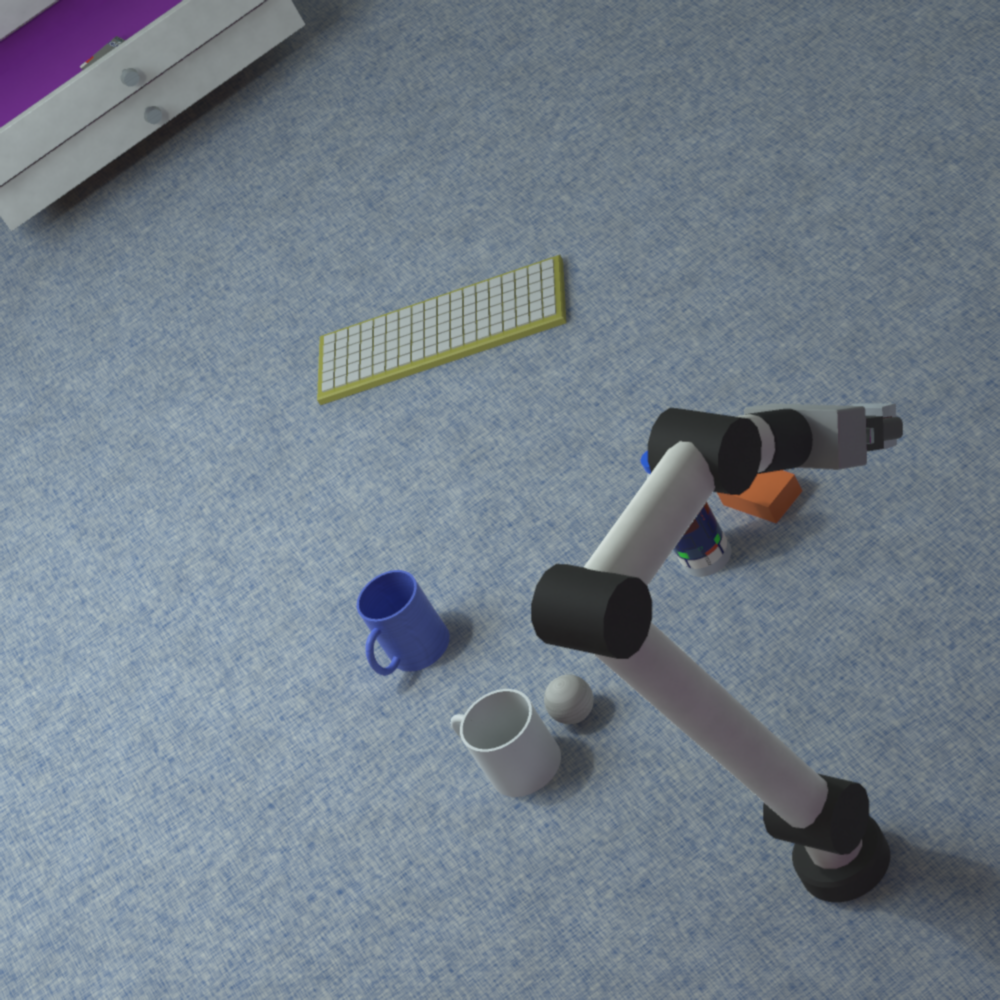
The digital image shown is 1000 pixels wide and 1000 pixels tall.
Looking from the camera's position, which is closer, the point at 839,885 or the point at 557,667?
the point at 839,885

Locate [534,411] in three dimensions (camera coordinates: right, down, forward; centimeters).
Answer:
(4.4, -11.3, 374.2)

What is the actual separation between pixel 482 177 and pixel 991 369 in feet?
3.13

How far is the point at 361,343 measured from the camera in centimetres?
395.6

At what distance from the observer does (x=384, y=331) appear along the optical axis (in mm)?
3953

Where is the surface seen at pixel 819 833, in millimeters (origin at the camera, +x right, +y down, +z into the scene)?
(322, 336, 2945)

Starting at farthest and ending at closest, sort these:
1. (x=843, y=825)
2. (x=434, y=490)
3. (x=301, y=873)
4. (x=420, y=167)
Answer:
(x=420, y=167), (x=434, y=490), (x=301, y=873), (x=843, y=825)

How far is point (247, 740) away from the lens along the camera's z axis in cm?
354.7

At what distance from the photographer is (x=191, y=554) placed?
382.9 cm

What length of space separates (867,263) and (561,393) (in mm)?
422

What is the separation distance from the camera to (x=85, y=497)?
4004 millimetres

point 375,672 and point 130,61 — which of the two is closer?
point 375,672

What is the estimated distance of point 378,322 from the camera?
3.97 meters

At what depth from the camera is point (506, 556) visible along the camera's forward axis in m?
3.58

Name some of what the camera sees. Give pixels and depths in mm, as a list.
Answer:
- block [766,496]: 3423 mm

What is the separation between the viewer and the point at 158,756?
3593 mm

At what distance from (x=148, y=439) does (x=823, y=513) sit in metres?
1.07

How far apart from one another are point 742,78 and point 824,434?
129.9 cm
